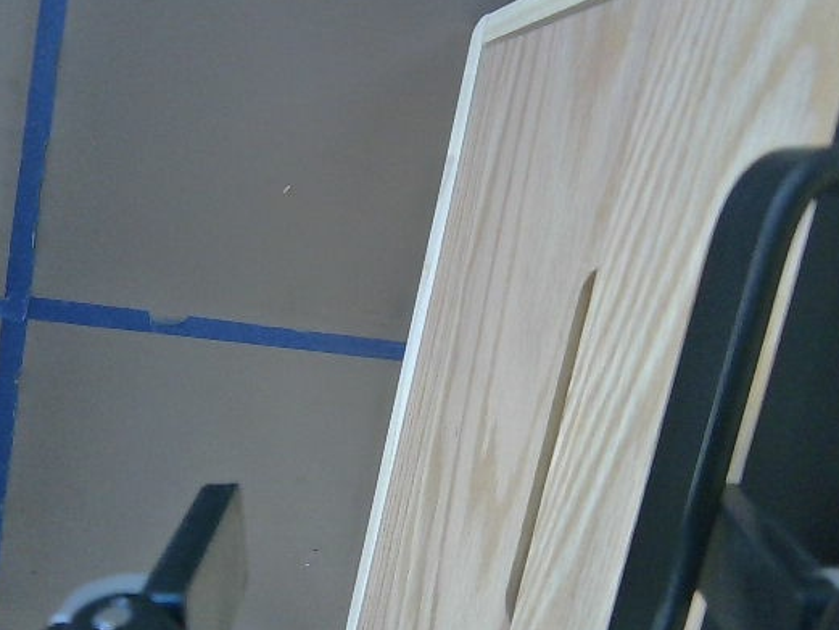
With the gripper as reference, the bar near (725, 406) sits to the right.
